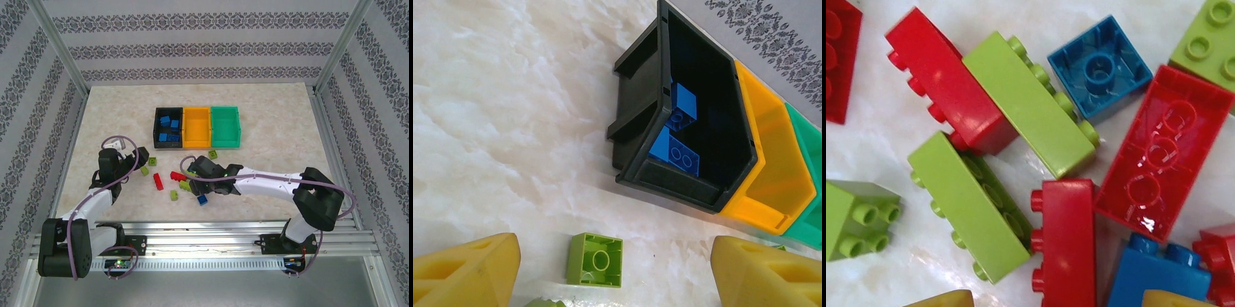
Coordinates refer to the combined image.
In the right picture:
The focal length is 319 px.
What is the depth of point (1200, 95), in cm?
12.6
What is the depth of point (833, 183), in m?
0.14
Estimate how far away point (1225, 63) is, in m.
0.12
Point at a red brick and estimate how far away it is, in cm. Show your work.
Location: (1068, 264)
Endpoints: (1041, 264), (1095, 264)
Apparent span = 1095 − 1041 = 54 px
Actual span ≈ 2.1 cm
Depth = focal length × actual span / apparent span = 319 × 2.1 / 54 = 12.4 cm
